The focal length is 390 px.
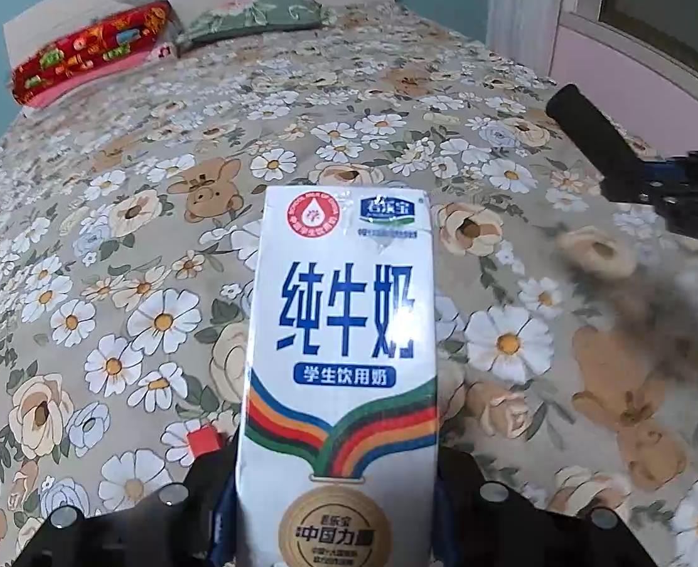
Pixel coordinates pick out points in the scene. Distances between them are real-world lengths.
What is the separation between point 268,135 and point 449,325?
42.3 centimetres

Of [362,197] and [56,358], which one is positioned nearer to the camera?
[362,197]

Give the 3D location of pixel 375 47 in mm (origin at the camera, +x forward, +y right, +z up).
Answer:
(946, 79, 677)

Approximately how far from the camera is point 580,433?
0.777ft

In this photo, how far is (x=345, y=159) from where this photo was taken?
1.627ft

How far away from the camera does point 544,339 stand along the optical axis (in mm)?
299

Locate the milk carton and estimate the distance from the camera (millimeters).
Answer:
(340,399), 87 millimeters

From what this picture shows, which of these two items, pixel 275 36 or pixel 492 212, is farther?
pixel 275 36

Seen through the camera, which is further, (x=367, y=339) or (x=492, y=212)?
(x=492, y=212)

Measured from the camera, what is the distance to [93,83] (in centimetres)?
99.3

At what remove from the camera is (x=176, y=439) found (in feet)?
0.816

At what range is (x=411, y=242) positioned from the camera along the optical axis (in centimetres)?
10.1

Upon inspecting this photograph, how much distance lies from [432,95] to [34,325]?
741mm

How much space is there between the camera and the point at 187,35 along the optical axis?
1107mm

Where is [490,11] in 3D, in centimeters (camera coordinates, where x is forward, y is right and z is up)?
(152.1, 72.8, 142.7)

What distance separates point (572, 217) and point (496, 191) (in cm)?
10.1

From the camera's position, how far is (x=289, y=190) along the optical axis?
0.107 meters
